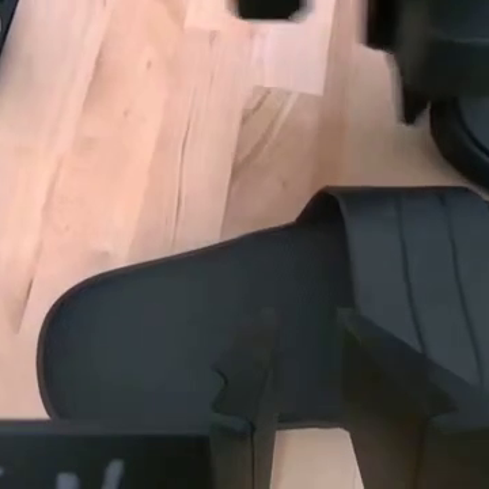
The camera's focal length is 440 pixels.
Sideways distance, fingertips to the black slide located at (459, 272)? right by 6.9 centimetres
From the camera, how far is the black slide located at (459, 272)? 18.5 centimetres
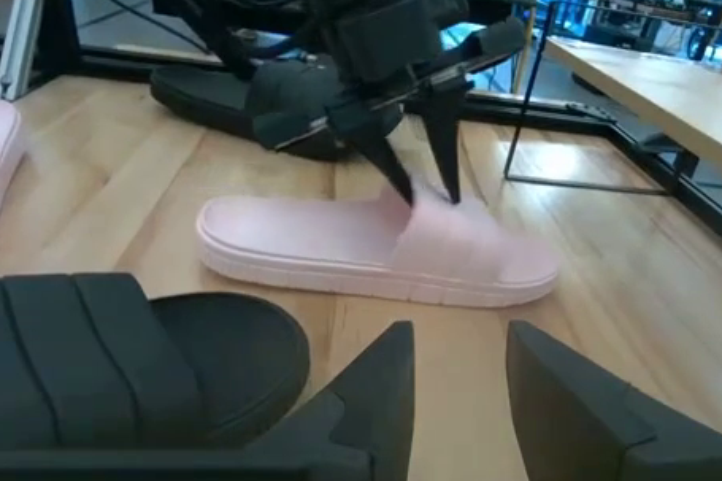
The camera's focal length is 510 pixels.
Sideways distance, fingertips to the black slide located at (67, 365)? left by 13.8 centimetres
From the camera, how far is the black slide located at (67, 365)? 18.4 centimetres
